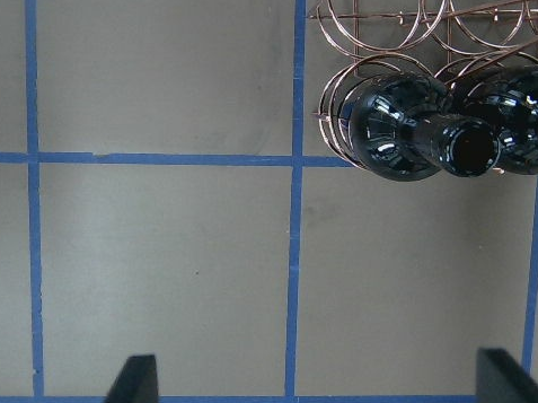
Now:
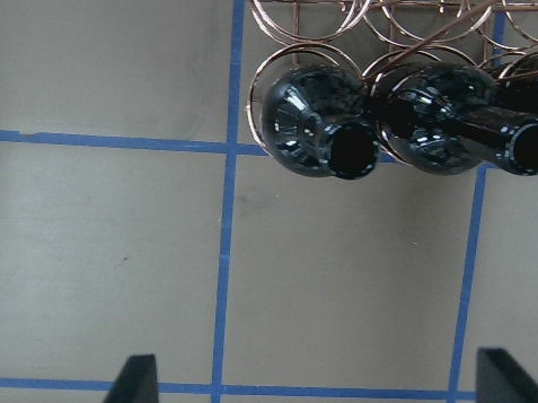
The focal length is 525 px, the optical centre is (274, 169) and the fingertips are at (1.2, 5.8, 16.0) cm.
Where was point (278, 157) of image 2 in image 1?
[368, 163]
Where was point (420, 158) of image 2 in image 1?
[505, 158]
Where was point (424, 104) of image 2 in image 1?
[508, 106]
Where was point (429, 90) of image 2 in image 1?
[511, 94]
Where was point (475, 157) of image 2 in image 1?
out of view
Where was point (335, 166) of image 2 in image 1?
[458, 165]
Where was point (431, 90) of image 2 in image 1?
[513, 93]
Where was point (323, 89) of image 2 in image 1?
[411, 96]
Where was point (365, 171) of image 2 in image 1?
[485, 168]
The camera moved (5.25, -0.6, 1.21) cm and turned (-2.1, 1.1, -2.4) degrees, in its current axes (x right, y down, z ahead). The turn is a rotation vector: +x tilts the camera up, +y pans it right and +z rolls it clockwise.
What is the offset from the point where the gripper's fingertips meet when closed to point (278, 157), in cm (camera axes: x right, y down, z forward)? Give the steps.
In image 1: (368, 163)
Lens distortion: small
With the camera's turn undone = (368, 163) rotated by (2.1, -1.1, 2.4) degrees = (358, 148)
Shift in x = 358 - 278 = 80 px
Pixels from centre = 358 - 274 = 84 px
Depth = (focal length * move right - pixels from centre * move ahead) / shift = (525 * 5.25 - 84 * 1.21) / 80 = (2756.25 - 101.64) / 80 = 2654.61 / 80 = 33.2 cm
Right of the camera = (x - centre x) * depth / focal length = (278 - 274) * 33.2 / 525 = 0.3 cm
Down from the camera = (y - centre y) * depth / focal length = (157 - 169) * 33.2 / 525 = -0.8 cm
Offset = (right, down, depth) - fingertips = (0.3, -0.8, 33.2) - (1.2, 5.8, 16.0) = (-0.9, -6.6, 17.2) cm
If I closed now, would that point be between the fingertips? no
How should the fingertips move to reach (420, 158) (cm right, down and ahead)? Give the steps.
In image 1: (505, 158)
Lens distortion: small
With the camera's turn undone = (505, 158) rotated by (2.1, -1.1, 2.4) degrees = (494, 148)
Shift in x = 494 - 420 = 74 px
Pixels from centre = 494 - 274 = 220 px
Depth = (focal length * move right - pixels from centre * move ahead) / shift = (525 * 5.25 - 220 * 1.21) / 74 = (2756.25 - 266.2) / 74 = 2490.05 / 74 = 33.6 cm
Right of the camera = (x - centre x) * depth / focal length = (420 - 274) * 33.6 / 525 = 9.3 cm
Down from the camera = (y - centre y) * depth / focal length = (158 - 169) * 33.6 / 525 = -0.7 cm
Offset = (right, down, depth) - fingertips = (9.3, -0.7, 33.6) - (1.2, 5.8, 16.0) = (8.1, -6.5, 17.6) cm
If I closed now, would that point be between the fingertips? no
